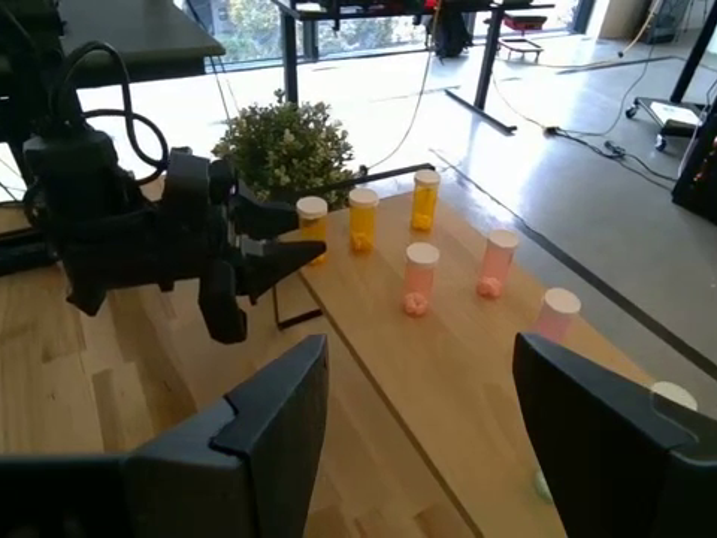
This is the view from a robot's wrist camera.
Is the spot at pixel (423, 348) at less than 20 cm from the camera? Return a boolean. False
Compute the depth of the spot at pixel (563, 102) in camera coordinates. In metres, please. 3.471 m.
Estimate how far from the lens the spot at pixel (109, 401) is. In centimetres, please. 51.0 cm.
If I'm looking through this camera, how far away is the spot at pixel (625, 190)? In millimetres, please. 2561 mm.
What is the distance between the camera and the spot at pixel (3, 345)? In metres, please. 0.559 m.
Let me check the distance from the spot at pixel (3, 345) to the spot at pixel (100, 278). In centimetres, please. 26.2 cm.
